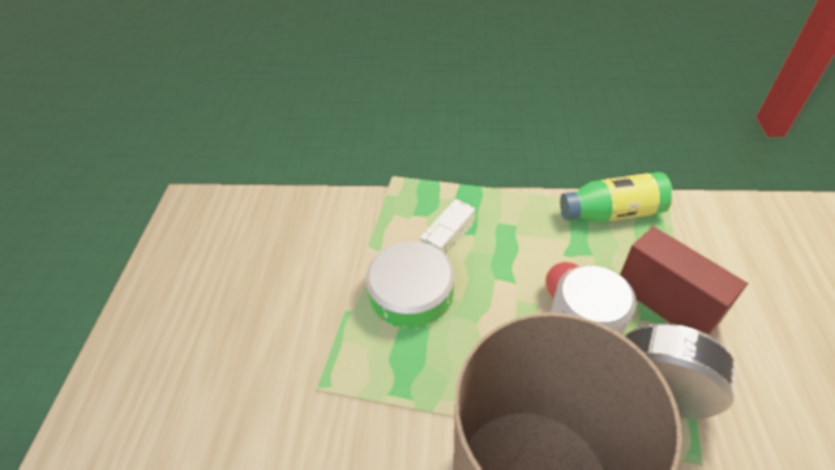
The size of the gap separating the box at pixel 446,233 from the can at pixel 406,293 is 8 mm.
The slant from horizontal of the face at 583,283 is 0°.
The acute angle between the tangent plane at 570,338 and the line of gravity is 0°.
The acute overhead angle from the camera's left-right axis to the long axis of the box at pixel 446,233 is 54°.
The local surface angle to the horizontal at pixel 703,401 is 90°.
